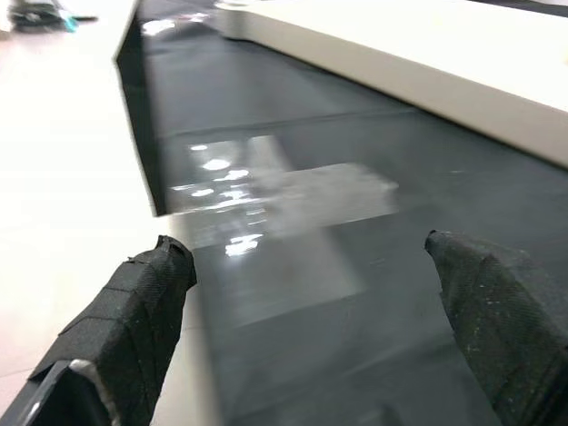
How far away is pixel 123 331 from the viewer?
0.07 m

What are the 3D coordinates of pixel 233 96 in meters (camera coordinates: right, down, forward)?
(-0.047, -0.107, 0.346)

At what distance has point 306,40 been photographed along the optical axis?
0.44m

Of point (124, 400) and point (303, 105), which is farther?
point (303, 105)

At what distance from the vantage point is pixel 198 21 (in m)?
0.56

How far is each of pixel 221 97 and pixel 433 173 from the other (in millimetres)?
199

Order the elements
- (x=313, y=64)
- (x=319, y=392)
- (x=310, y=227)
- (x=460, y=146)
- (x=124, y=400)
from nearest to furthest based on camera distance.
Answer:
1. (x=124, y=400)
2. (x=319, y=392)
3. (x=310, y=227)
4. (x=460, y=146)
5. (x=313, y=64)

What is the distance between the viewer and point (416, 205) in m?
0.23

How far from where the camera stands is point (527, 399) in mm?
66

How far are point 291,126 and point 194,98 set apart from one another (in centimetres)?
10.1

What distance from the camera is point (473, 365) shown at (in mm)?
82

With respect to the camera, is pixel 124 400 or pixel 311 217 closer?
pixel 124 400

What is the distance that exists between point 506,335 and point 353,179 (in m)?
0.18

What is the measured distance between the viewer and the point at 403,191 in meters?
0.23

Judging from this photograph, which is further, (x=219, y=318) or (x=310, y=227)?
(x=310, y=227)

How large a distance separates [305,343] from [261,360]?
0.75 inches

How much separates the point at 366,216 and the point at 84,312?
0.554ft

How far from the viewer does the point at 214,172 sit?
24.6 centimetres

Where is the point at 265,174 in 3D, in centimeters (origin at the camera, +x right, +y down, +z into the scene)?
(-1.1, -2.5, 24.4)

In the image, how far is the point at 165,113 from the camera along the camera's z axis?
0.32m

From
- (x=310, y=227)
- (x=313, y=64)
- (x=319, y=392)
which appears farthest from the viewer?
(x=313, y=64)

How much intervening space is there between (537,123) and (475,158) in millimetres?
61

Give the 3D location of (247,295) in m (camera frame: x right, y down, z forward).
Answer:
(-0.016, 0.038, 0.171)
